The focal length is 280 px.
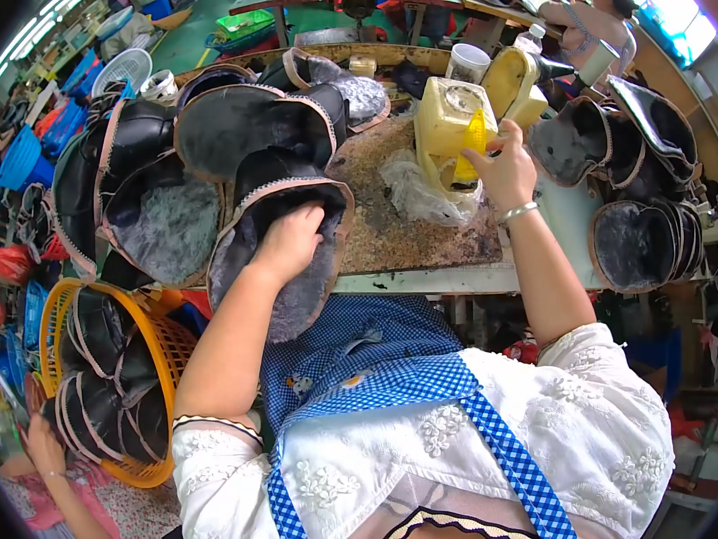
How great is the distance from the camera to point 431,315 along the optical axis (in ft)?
1.79

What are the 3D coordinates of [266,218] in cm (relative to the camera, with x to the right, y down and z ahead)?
(-13.3, -7.4, 37.8)

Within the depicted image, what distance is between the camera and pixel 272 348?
1.851ft

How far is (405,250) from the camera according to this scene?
0.42 metres

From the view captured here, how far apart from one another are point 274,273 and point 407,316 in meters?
0.31

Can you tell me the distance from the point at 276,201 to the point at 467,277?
329 millimetres

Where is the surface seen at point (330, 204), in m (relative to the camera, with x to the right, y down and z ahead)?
(-0.043, -0.098, 0.410)

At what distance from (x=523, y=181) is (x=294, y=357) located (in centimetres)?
51.3

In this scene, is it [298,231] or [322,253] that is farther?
[322,253]

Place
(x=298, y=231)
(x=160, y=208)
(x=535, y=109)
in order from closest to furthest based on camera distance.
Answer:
(x=298, y=231) → (x=160, y=208) → (x=535, y=109)

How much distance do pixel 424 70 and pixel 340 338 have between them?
642mm

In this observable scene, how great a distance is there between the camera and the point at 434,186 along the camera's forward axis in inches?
15.94

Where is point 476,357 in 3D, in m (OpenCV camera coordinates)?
(0.120, 0.090, 0.254)

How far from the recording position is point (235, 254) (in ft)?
1.06

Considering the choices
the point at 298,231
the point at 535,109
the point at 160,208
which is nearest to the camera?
the point at 298,231

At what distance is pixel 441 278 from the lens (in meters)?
0.44

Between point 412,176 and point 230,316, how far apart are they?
1.039 feet

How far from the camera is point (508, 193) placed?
0.995 ft

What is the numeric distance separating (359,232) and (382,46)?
459 mm

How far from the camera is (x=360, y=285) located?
0.44m

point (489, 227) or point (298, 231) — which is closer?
point (298, 231)

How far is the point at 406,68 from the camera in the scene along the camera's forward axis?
51.0cm
